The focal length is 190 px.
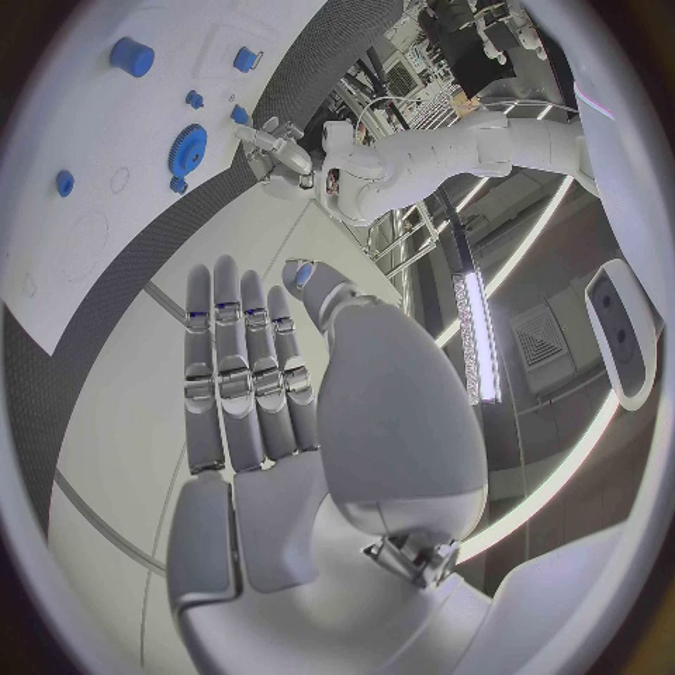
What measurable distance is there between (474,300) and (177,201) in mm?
779

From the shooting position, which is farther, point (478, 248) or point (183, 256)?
point (478, 248)

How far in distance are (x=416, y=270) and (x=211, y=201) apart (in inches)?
97.79

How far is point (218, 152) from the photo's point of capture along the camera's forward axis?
0.757ft

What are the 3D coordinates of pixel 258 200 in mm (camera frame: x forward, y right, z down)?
(1041, -463, -701)

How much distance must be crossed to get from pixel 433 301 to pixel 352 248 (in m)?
1.36

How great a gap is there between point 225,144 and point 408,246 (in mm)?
2408

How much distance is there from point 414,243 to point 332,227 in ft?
5.42

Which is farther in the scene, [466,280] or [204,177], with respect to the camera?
[466,280]

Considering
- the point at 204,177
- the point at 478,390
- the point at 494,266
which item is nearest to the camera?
the point at 204,177

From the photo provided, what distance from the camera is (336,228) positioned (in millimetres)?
1171

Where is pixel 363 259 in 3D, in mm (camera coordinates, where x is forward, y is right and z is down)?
(1207, 218, -414)

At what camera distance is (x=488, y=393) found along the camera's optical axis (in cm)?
43.6

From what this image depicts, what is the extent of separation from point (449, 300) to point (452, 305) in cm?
6.9

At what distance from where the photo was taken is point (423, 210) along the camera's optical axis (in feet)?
3.33

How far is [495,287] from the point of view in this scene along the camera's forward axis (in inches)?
45.15

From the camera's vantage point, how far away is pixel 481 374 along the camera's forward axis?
0.46 meters

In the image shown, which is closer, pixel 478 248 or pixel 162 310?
pixel 162 310

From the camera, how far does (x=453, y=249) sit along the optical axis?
6.653 feet

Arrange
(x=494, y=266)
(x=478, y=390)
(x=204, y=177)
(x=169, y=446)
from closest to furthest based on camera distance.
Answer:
(x=204, y=177) < (x=478, y=390) < (x=169, y=446) < (x=494, y=266)

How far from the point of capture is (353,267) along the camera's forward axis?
1.20 meters

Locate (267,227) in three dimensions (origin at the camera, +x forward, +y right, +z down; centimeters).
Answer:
(107.2, -39.1, -55.2)

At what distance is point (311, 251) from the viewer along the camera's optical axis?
3.775ft
